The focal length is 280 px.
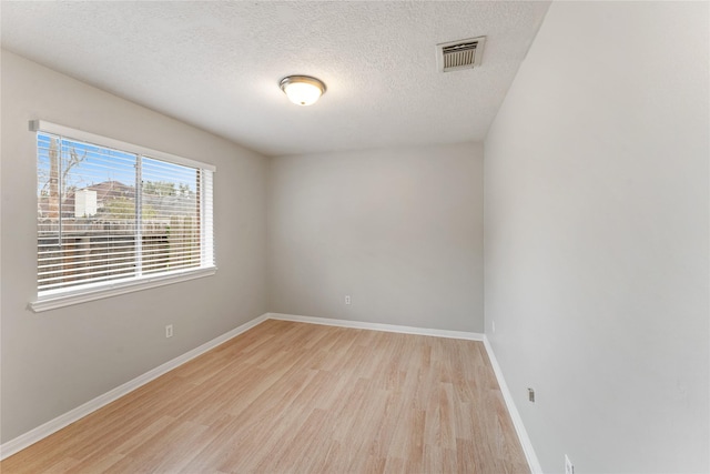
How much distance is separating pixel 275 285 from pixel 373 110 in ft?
9.82

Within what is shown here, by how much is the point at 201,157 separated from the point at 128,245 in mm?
1220

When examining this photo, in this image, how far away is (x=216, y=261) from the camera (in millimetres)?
3443

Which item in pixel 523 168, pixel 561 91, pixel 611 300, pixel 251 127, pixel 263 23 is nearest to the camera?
pixel 611 300

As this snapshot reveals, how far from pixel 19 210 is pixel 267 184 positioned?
2.79 metres

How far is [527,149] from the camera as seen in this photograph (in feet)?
5.82

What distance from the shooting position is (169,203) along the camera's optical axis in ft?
9.57

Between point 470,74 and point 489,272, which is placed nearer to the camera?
point 470,74

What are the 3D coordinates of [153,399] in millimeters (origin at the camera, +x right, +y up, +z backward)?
(-1673, -1346, -2357)

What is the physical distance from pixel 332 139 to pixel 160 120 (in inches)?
70.5

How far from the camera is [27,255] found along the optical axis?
1.87 metres

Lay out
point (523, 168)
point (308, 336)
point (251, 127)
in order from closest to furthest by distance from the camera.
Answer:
point (523, 168)
point (251, 127)
point (308, 336)

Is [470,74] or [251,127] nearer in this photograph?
[470,74]

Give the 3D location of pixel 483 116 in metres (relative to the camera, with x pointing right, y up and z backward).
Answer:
(1.25, 1.18, -2.77)

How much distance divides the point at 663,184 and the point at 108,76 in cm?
307

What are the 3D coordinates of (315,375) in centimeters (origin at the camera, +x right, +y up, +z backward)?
(-38, -135, -275)

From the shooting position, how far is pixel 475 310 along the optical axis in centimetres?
363

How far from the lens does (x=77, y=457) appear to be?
5.74ft

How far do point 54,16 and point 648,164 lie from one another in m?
2.65

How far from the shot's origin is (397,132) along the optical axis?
3273 millimetres

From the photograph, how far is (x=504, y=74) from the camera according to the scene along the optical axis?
2.02m

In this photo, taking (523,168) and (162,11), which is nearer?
(162,11)

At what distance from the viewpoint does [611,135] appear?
89 cm
